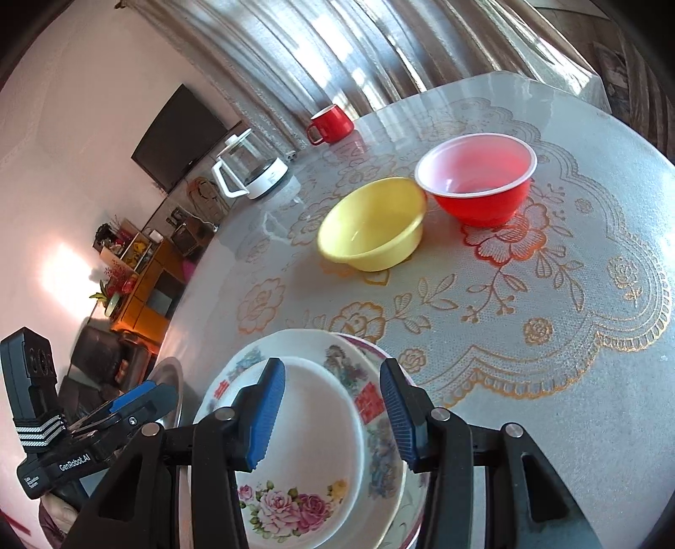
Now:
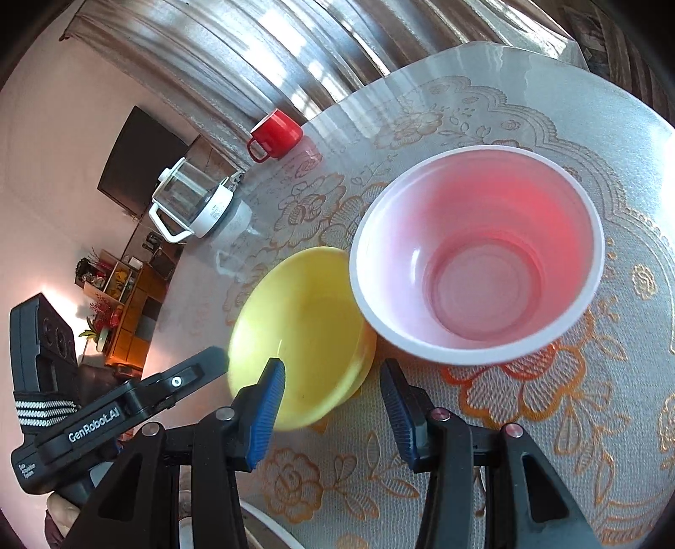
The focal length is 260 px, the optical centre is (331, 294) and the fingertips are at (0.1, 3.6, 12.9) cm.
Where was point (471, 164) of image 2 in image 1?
[482, 143]
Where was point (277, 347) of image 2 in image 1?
[353, 235]
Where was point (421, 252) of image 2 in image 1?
[451, 182]
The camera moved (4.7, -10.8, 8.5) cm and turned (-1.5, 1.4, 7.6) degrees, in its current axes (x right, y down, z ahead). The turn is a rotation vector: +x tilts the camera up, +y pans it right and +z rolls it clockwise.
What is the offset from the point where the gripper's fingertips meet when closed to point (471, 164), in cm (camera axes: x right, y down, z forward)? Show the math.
Same point in image 1: (482, 143)
Lens distortion: too large to triangulate
Estimated depth ≈ 11.2 cm
Right of the camera ≈ 7.5 cm
Down from the camera ≈ -7.0 cm
Offset = (right, down, depth) − fingertips = (7.5, -7.0, 11.2) − (0.1, 3.6, 12.9) = (7.4, -10.6, -1.7) cm
Would the fingertips close on that exact spot? no
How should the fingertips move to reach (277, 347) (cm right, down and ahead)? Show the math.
Same point in image 1: (353, 235)
Lens distortion: small
With the camera's turn undone = (353, 235) rotated by (1.5, -1.4, -7.6) degrees = (338, 226)
Parallax in y = 226 − 347 = -121 px
Pixels from centre = 226 − 294 = -68 px
Depth = (focal length × move down − pixels from centre × move ahead) / parallax = (260 × (-10.8) − (-68) × 8.5) / (-121) = (-2808 − (-578)) / (-121) = -2230 / (-121) = 18.4 cm
Right of the camera = (x − centre x) × depth / focal length = (277 − 331) × 18.4 / 260 = -3.8 cm
Down from the camera = (y − centre y) × depth / focal length = (347 − 294) × 18.4 / 260 = 3.8 cm
Offset = (right, down, depth) − fingertips = (-3.8, 3.8, 18.4) − (0.1, 3.6, 12.9) = (-3.9, 0.2, 5.5) cm
Would the fingertips close on that exact spot? no
